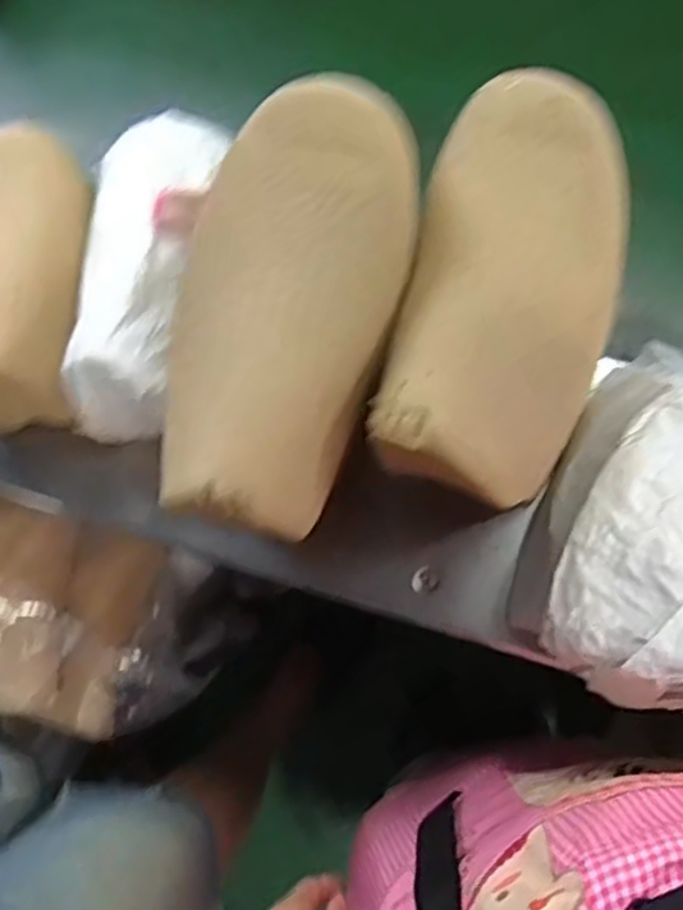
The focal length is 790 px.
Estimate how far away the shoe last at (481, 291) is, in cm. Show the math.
Edges: (567, 74), (461, 488)
Physical size ≈ 22.1 cm
Size in pixels = √((567 - 461)² + (488 - 74)²) = 427 px
Depth = focal length × physical size / size in pixels = 790 × 22.1 / 427 = 40.9 cm
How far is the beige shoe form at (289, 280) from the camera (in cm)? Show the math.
Edges: (347, 75), (230, 519)
Physical size ≈ 22.1 cm
Size in pixels = √((347 - 230)² + (519 - 75)²) = 459 px
Depth = focal length × physical size / size in pixels = 790 × 22.1 / 459 = 38.0 cm
